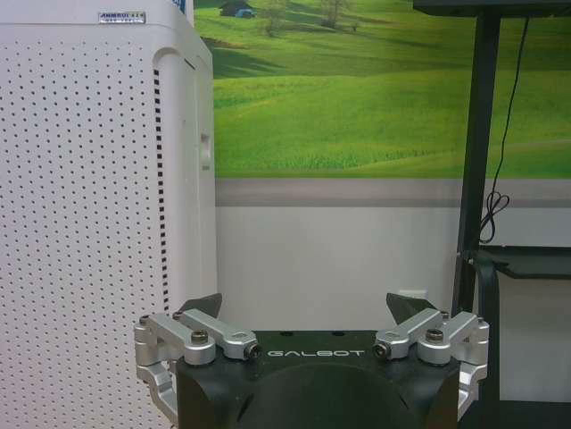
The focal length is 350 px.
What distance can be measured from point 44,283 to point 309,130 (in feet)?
2.421

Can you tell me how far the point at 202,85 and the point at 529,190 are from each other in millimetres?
965

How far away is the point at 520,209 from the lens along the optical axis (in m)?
1.043

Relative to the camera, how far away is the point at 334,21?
0.970 metres

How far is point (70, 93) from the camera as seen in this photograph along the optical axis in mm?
539

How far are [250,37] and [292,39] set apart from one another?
0.118 metres

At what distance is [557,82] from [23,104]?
4.155ft

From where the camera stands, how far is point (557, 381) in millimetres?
1128

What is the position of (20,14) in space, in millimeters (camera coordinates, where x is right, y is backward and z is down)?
(-395, -522, -306)

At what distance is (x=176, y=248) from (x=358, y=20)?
2.650 feet

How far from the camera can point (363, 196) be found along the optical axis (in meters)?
1.047

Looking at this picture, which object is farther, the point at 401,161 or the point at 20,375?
the point at 401,161

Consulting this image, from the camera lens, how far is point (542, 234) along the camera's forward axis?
41.52 inches

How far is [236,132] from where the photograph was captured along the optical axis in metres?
1.025

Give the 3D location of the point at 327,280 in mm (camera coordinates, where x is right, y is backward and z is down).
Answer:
(128, -1093, 185)

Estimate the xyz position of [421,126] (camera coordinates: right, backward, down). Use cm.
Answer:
(38.9, -100.9, -27.0)

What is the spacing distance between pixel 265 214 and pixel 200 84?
459mm

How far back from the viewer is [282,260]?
3.564 ft

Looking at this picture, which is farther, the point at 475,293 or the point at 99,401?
the point at 475,293

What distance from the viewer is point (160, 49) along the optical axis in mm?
529

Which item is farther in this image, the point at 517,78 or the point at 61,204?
the point at 517,78
